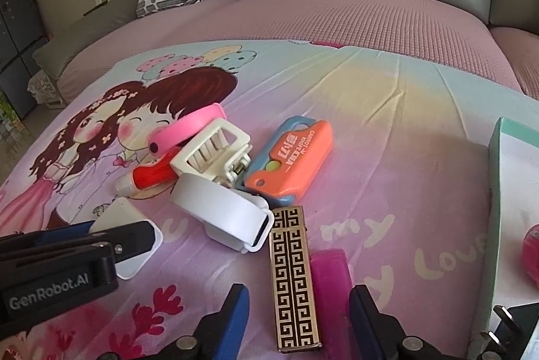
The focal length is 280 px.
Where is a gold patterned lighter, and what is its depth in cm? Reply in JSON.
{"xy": [295, 312], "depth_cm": 12.4}
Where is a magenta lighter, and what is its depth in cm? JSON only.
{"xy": [330, 267], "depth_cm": 14.1}
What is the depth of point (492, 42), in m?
0.352
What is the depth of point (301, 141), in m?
0.175
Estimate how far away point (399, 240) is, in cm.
14.9
